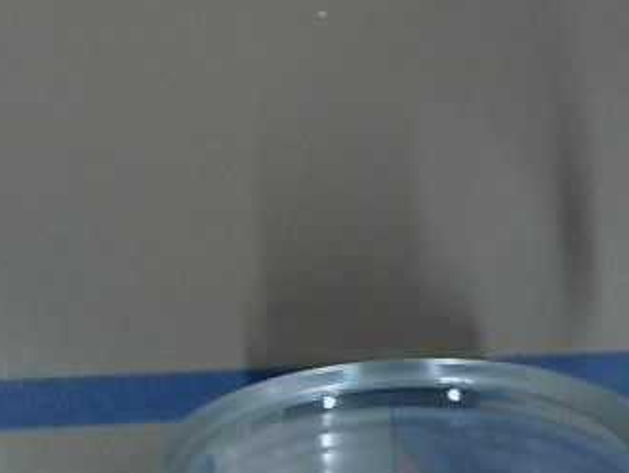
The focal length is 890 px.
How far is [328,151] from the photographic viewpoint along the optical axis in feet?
0.560

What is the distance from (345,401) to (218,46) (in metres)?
0.073

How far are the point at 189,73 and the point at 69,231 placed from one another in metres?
0.039

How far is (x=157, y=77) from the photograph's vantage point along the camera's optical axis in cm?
16.8

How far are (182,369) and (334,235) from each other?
40 mm

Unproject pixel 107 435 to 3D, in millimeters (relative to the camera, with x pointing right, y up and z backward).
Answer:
(-41, -39, -179)

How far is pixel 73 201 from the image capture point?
17.2 cm

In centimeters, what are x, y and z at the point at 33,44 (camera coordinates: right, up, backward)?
(-5.3, 3.6, -16.7)

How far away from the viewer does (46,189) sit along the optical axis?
0.562 ft

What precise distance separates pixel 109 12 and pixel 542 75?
0.084 m

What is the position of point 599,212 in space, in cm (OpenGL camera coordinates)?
(5.6, 0.5, -17.4)

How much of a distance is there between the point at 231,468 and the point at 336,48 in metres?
0.082

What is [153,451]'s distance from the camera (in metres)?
0.180

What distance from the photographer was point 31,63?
16.8 cm

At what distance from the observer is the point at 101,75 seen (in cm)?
16.8

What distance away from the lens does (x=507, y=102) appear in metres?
0.170

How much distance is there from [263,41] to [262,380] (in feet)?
0.219

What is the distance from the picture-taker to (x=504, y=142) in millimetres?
171
